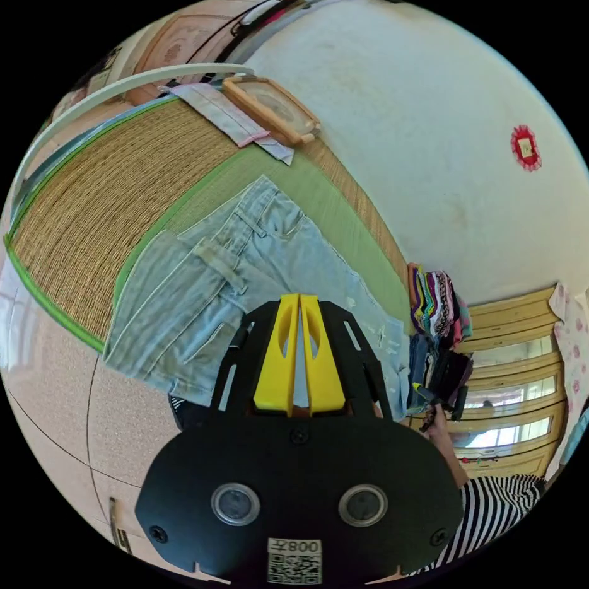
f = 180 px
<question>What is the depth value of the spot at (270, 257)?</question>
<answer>I'd estimate 0.338 m.</answer>
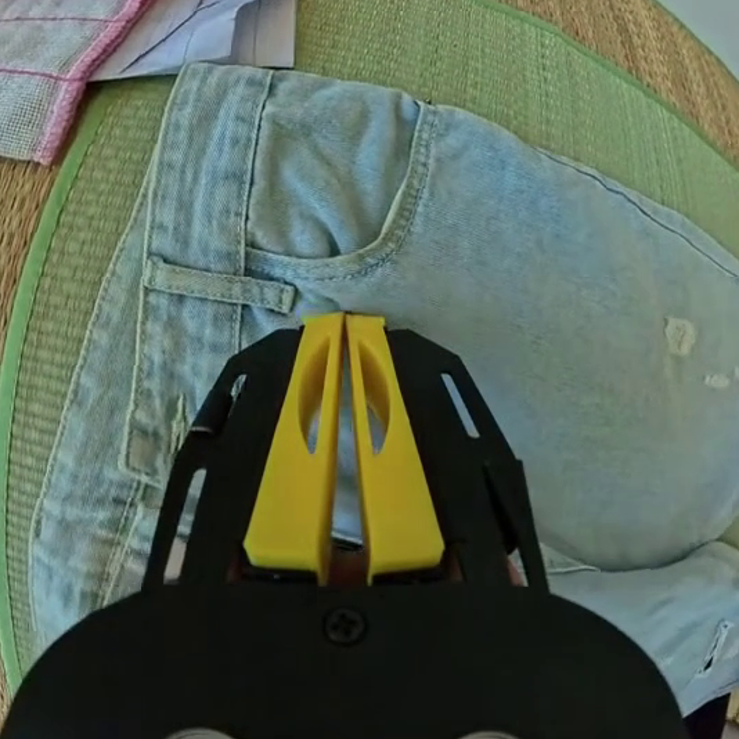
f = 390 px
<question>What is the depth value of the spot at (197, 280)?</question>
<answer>I'd estimate 0.182 m.</answer>
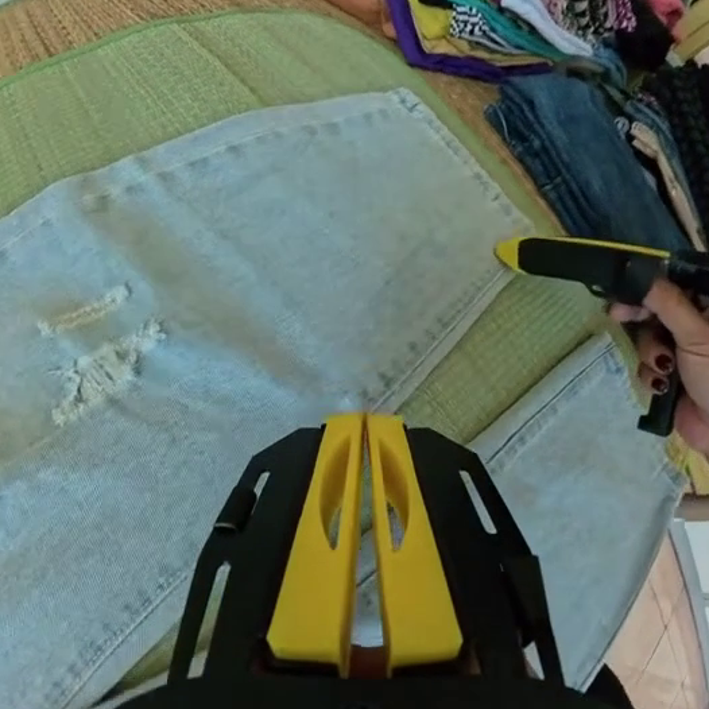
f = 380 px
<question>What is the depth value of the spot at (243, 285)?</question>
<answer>I'd estimate 0.225 m.</answer>
